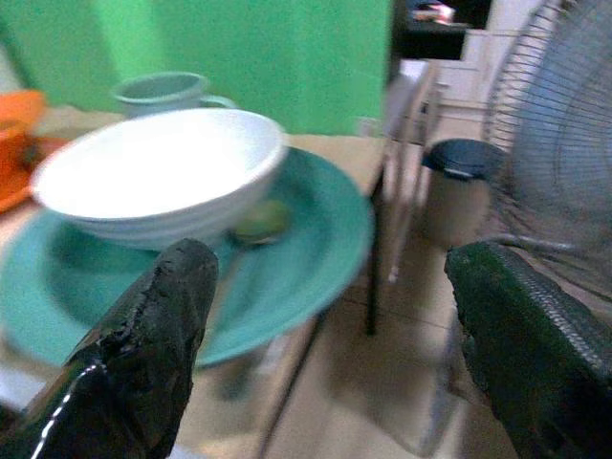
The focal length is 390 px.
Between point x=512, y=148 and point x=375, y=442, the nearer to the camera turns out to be point x=512, y=148.
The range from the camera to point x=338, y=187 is 27.3 cm.
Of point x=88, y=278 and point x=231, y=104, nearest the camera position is point x=88, y=278.
